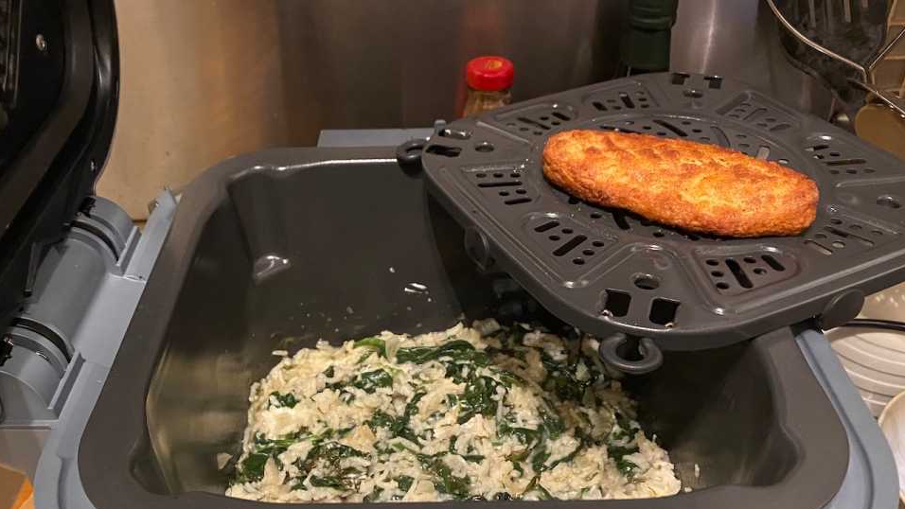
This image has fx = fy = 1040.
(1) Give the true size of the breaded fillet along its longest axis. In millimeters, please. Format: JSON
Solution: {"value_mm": 134}
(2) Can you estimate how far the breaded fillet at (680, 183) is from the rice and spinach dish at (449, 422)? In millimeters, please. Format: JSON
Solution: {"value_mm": 177}
